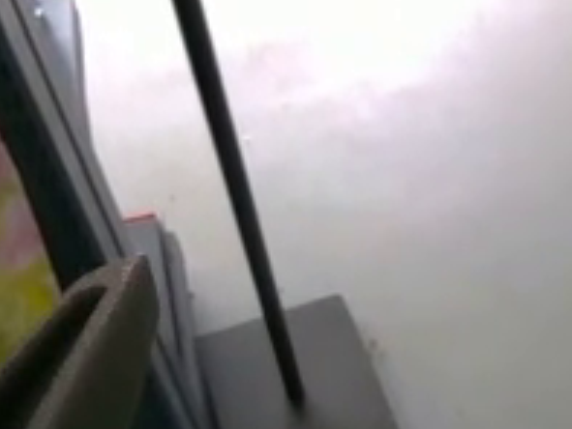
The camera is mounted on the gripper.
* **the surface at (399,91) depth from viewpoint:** 1.71 metres
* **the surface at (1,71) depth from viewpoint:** 0.69 metres
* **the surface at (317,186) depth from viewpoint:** 1.57 metres
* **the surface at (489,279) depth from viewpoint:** 1.40 metres
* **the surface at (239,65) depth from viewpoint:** 1.79 metres
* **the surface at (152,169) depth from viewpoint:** 1.61 metres
